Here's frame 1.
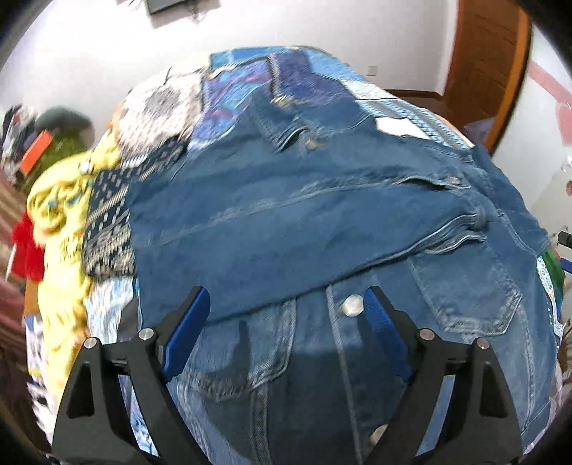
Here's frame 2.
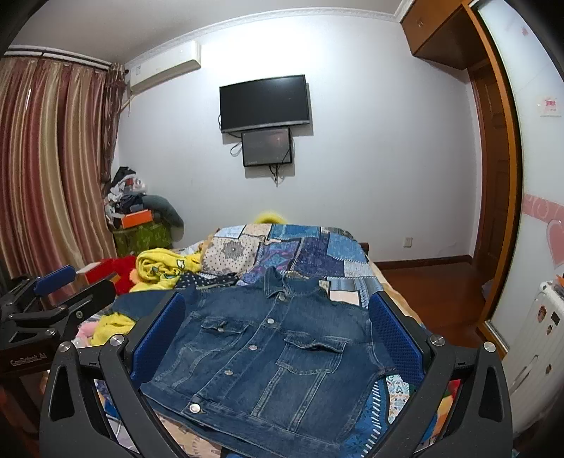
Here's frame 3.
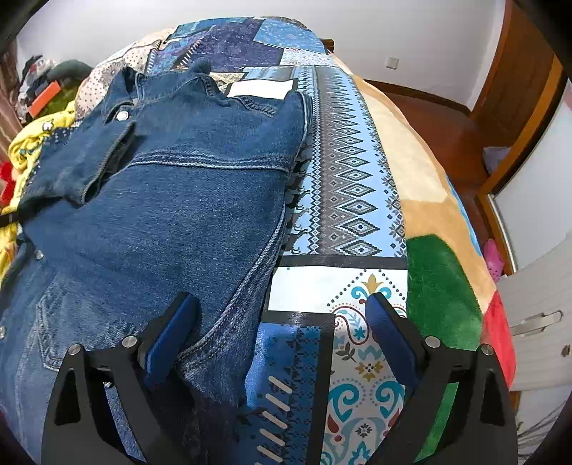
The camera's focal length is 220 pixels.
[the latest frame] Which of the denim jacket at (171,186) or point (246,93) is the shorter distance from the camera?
The denim jacket at (171,186)
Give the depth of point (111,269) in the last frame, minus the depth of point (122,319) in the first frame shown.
-10.5 cm
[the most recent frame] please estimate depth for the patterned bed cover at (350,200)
Approx. 14.0 cm
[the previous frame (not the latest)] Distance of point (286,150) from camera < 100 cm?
No
